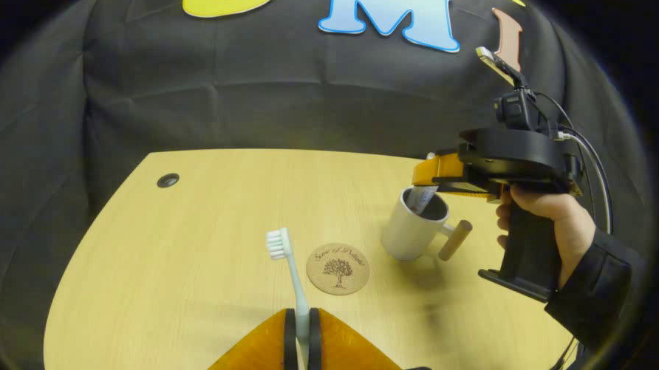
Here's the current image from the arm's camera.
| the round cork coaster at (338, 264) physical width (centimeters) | 9.7 |
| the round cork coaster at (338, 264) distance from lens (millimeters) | 355 |
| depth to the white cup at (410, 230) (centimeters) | 32.1 |
